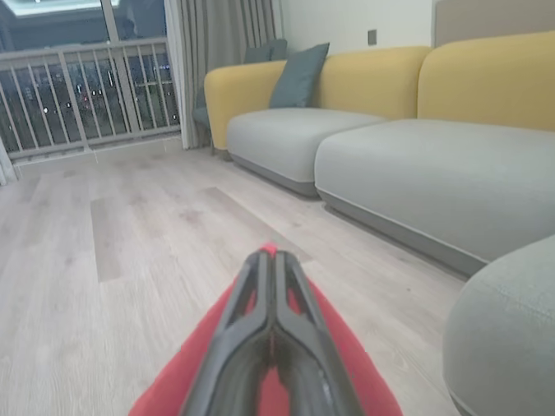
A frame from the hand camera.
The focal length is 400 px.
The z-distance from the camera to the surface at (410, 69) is 2.1 metres.
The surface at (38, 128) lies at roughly 3.5 metres from the camera.
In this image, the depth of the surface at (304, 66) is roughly 2.9 metres.
